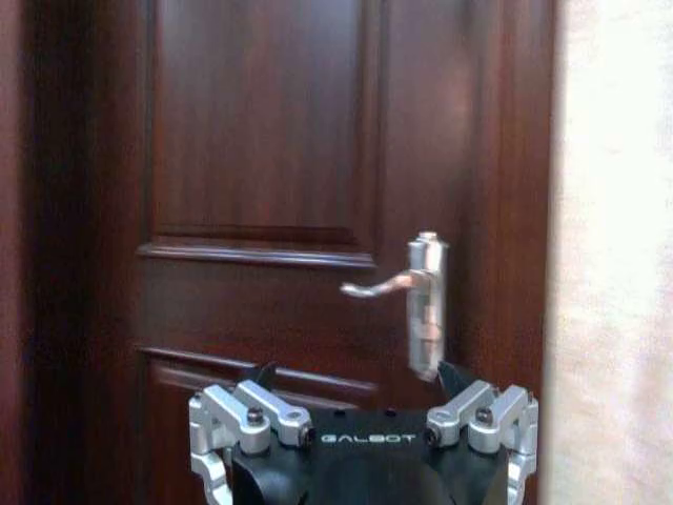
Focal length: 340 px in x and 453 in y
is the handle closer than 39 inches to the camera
Yes.

